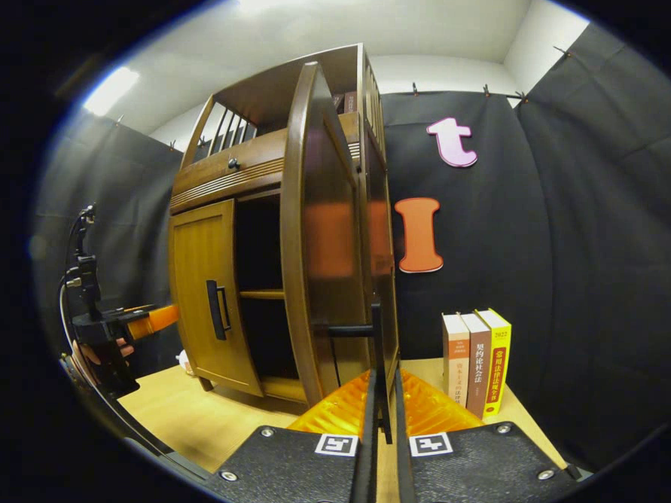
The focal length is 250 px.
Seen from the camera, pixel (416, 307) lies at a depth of 88 cm.
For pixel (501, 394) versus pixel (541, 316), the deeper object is pixel (541, 316).
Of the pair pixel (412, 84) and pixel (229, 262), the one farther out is pixel (412, 84).
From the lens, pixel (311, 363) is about 12 cm away.
